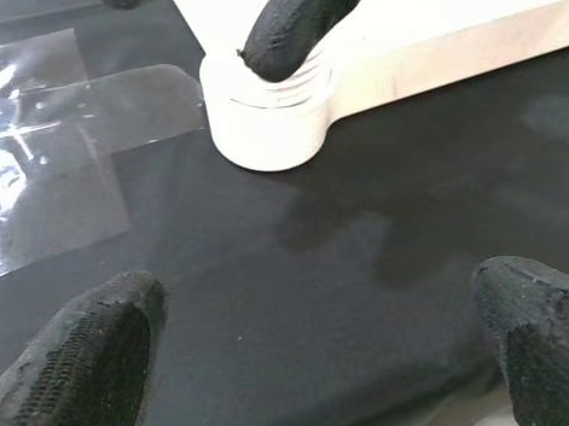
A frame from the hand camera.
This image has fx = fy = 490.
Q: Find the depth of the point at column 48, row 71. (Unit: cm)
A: about 23.3 cm
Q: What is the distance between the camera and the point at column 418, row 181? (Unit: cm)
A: about 21.4 cm
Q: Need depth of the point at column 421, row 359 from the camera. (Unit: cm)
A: about 17.6 cm
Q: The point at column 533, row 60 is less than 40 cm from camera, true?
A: yes
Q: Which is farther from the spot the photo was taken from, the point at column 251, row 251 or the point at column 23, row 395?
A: the point at column 251, row 251
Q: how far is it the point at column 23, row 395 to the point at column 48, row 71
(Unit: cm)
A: about 20.9 cm
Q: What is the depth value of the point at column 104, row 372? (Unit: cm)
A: about 7.0 cm
